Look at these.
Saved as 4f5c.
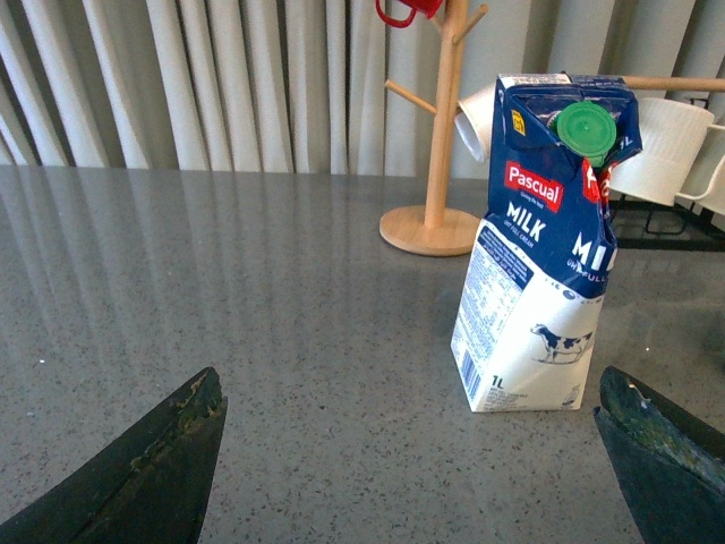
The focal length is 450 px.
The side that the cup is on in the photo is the right.
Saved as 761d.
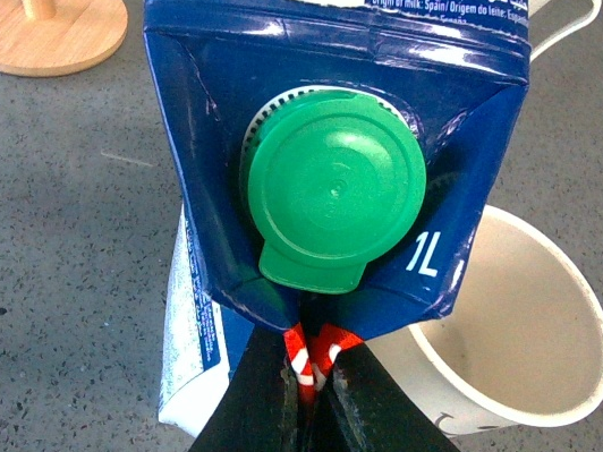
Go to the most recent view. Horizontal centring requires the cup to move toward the left.
